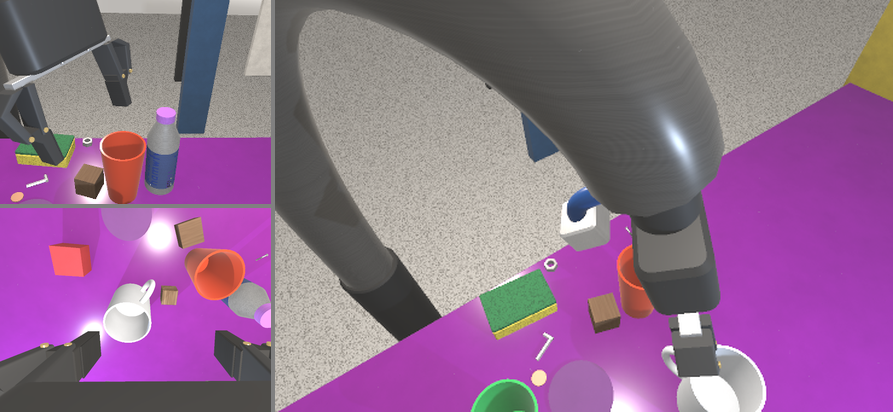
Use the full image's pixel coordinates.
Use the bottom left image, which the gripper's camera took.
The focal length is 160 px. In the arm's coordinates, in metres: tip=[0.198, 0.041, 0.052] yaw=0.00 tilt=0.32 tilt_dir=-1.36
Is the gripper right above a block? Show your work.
Block: at (168, 295)
Where the gripper would land: (151, 289)
Error right in the picture: about 0.035 m
Error up in the picture: about -0.030 m
Picture right, in the arm's axes = (cos(yaw), sin(yaw)) = (cos(0.00), sin(0.00)) = (1.000, 0.000)
Picture up, in the arm's axes = (-sin(yaw), cos(yaw)) = (0.000, 1.000)
Move = error right * picture right + error up * picture up = 0.035 * (1.000, 0.000) + (-0.030) * (0.000, 1.000) = (0.035, -0.030) m
New position = tip + move = (0.198, 0.041) + (0.035, -0.030) = (0.233, 0.011) m
Distance to move = sqrt(0.035^2 + (-0.030)^2) = 0.046 m
Lined up (within 0.02 m)? 0.046 >= 0.02, so no
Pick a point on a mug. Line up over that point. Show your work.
Mug: at (129, 316)
Where the gripper would land: (151, 289)
Error right in the picture: about -0.049 m
Error up in the picture: about -0.090 m
Picture right, in the arm's axes = (cos(yaw), sin(yaw)) = (cos(0.00), sin(0.00)) = (1.000, 0.000)
Picture up, in the arm's axes = (-sin(yaw), cos(yaw)) = (0.000, 1.000)
Move = error right * picture right + error up * picture up = -0.049 * (1.000, 0.000) + (-0.090) * (0.000, 1.000) = (-0.049, -0.090) m
New position = tip + move = (0.198, 0.041) + (-0.049, -0.090) = (0.149, -0.049) m
Distance to move = sqrt((-0.049)^2 + (-0.090)^2) = 0.102 m
Already lined up (within 0.02 m)? 0.102 >= 0.02, so no
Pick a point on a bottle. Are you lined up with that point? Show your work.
Bottle: at (254, 304)
Where the gripper would land: (151, 289)
Error right in the picture: about 0.139 m
Error up in the picture: about -0.004 m
Picture right, in the arm's axes = (cos(yaw), sin(yaw)) = (cos(0.00), sin(0.00)) = (1.000, 0.000)
Picture up, in the arm's axes = (-sin(yaw), cos(yaw)) = (0.000, 1.000)
Move = error right * picture right + error up * picture up = 0.139 * (1.000, 0.000) + (-0.004) * (0.000, 1.000) = (0.139, -0.004) m
New position = tip + move = (0.198, 0.041) + (0.139, -0.004) = (0.337, 0.037) m
Distance to move = sqrt(0.139^2 + (-0.004)^2) = 0.139 m
Lined up (within 0.02 m)? 0.139 >= 0.02, so no
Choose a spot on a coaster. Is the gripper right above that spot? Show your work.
Coaster: at (127, 222)
Where the gripper would land: (151, 289)
Error right in the picture: about -0.037 m
Error up in the picture: about 0.098 m
Picture right, in the arm's axes = (cos(yaw), sin(yaw)) = (cos(0.00), sin(0.00)) = (1.000, 0.000)
Picture up, in the arm's axes = (-sin(yaw), cos(yaw)) = (0.000, 1.000)
Move = error right * picture right + error up * picture up = -0.037 * (1.000, 0.000) + 0.098 * (0.000, 1.000) = (-0.037, 0.098) m
New position = tip + move = (0.198, 0.041) + (-0.037, 0.098) = (0.161, 0.139) m
Distance to move = sqrt((-0.037)^2 + 0.098^2) = 0.105 m
Lined up (within 0.02 m)? 0.105 >= 0.02, so no
